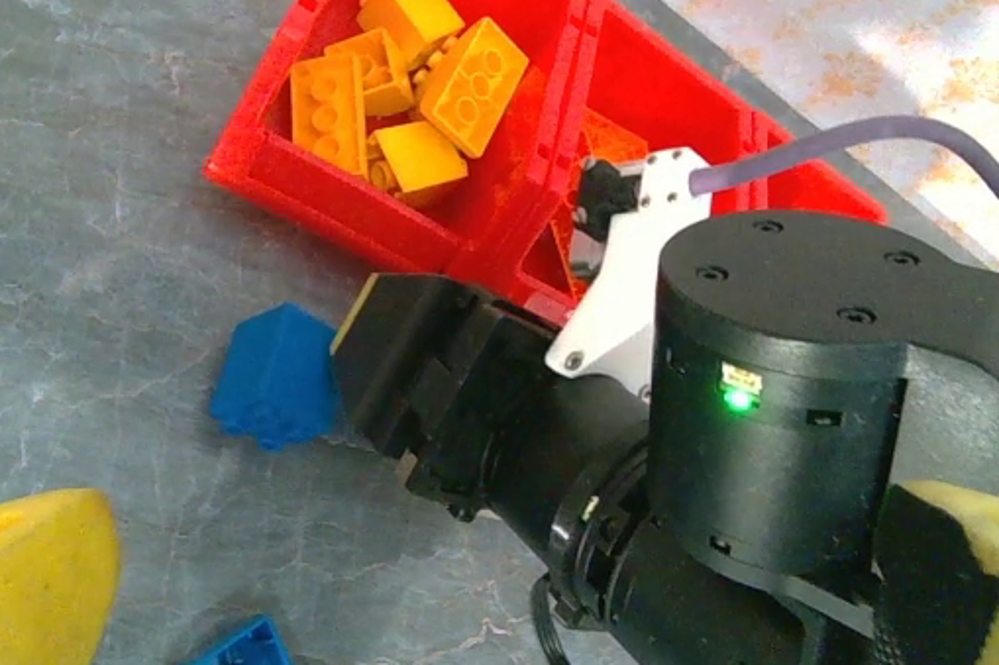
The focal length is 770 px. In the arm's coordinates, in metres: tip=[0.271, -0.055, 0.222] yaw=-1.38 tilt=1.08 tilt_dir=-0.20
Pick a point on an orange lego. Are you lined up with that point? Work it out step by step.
Orange lego: pixel (328, 118)
Going straight down, the gripper lands at: (122, 609)
Error right in the image ~ 0.041 m
Error up in the image ~ 0.201 m
Image right, in the arm's axes = (cos(yaw), sin(yaw)) = (cos(-1.38), sin(-1.38)) = (0.190, -0.982)
Image up, in the arm's axes = (-sin(yaw), cos(yaw)) = (0.982, 0.190)
Move = error right * image right + error up * image up = 0.041 * (0.190, -0.982) + 0.201 * (0.982, 0.190) = (0.205, -0.002) m
Goal = tip + move = (0.271, -0.055) + (0.205, -0.002) = (0.476, -0.057) m
Distance to move = sqrt(0.205**2 + (-0.002)**2) = 0.205 m
Lined up (within 0.02 m)? 0.205 >= 0.02, so no
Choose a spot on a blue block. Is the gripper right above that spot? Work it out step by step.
Blue block: pixel (277, 399)
Going straight down, the gripper lands at: (122, 609)
Error right in the image ~ 0.030 m
Error up in the image ~ 0.066 m
Image right, in the arm's axes = (cos(yaw), sin(yaw)) = (cos(-1.38), sin(-1.38)) = (0.190, -0.982)
Image up, in the arm's axes = (-sin(yaw), cos(yaw)) = (0.982, 0.190)
Move = error right * image right + error up * image up = 0.030 * (0.190, -0.982) + 0.066 * (0.982, 0.190) = (0.071, -0.017) m
Goal = tip + move = (0.271, -0.055) + (0.071, -0.017) = (0.342, -0.072) m
Distance to move = sqrt(0.071**2 + (-0.017)**2) = 0.073 m
Lined up (within 0.02 m)? 0.073 >= 0.02, so no
